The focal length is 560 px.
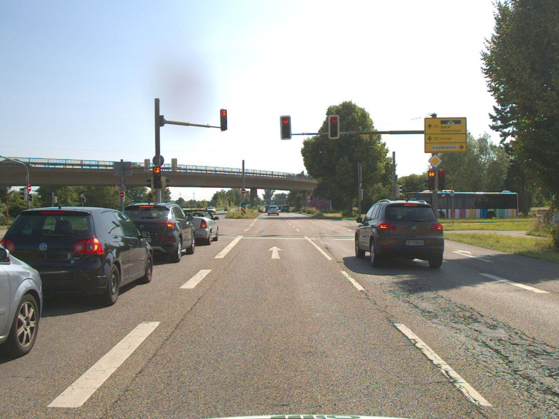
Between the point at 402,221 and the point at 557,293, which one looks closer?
the point at 557,293

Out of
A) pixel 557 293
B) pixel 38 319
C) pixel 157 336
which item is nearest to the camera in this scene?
pixel 38 319

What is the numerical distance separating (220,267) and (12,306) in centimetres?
850

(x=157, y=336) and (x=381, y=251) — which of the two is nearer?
(x=157, y=336)

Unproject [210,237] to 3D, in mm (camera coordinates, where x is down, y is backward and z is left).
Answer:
(1055, -22075, 2683)

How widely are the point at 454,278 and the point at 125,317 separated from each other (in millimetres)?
7529

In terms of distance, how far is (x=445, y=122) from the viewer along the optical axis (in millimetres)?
33582

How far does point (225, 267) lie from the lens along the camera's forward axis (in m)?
13.8

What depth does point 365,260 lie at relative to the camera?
53.0ft

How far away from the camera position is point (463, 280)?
39.0 ft

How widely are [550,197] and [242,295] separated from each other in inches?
617

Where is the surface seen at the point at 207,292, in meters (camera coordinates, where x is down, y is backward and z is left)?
(1.38, -9.93, 1.26)

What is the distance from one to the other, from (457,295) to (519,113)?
13.8m

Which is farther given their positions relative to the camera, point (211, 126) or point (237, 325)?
point (211, 126)

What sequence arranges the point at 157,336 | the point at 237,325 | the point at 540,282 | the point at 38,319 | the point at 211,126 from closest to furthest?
the point at 38,319
the point at 157,336
the point at 237,325
the point at 540,282
the point at 211,126

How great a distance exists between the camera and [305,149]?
74964 mm

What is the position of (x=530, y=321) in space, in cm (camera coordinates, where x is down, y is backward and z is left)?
(143, -749, -334)

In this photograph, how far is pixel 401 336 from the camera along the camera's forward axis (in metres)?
6.61

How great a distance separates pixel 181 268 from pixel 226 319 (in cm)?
642

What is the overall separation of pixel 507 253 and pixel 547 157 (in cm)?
392

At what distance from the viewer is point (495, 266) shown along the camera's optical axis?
14756 millimetres

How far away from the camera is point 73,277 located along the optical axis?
319 inches

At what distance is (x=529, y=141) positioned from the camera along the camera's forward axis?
20649 millimetres
